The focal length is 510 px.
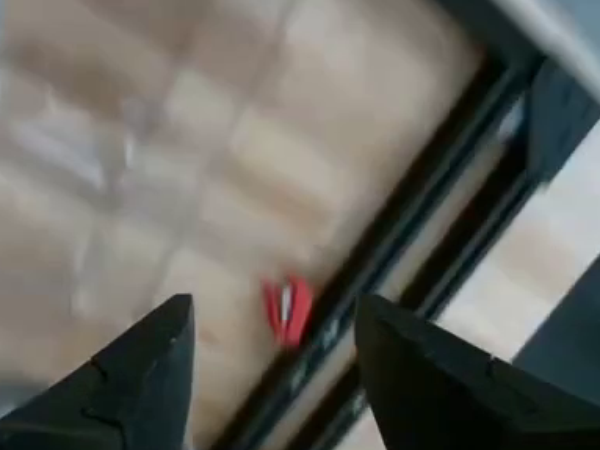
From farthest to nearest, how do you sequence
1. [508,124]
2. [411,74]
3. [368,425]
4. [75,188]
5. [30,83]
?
[368,425], [508,124], [411,74], [75,188], [30,83]

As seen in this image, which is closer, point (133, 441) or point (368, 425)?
point (133, 441)

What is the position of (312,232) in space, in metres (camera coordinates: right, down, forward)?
(0.007, 0.005, 0.310)

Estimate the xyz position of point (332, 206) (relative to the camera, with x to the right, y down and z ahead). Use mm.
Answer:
(19, -11, 307)

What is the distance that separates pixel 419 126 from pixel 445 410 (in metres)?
0.25

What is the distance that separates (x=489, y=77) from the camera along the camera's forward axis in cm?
30.7

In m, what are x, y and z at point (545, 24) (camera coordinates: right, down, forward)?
(0.137, -0.113, 0.303)

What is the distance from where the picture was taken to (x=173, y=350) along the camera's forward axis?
0.08m

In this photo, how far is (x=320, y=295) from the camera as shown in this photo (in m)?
0.33

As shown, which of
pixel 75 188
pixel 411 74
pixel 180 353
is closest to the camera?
pixel 180 353

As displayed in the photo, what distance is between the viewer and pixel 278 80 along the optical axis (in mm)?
265

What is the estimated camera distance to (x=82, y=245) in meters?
0.26

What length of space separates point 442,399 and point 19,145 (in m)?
0.23

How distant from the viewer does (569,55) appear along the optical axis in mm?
311

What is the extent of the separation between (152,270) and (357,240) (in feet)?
0.42

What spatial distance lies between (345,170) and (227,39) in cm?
10.1

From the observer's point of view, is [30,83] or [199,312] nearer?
[30,83]

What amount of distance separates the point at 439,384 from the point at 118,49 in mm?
215

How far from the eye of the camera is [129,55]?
0.23 meters

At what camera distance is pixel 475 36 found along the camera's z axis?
0.967 ft

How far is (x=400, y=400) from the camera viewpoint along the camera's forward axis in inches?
3.38

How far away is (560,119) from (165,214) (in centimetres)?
23.2
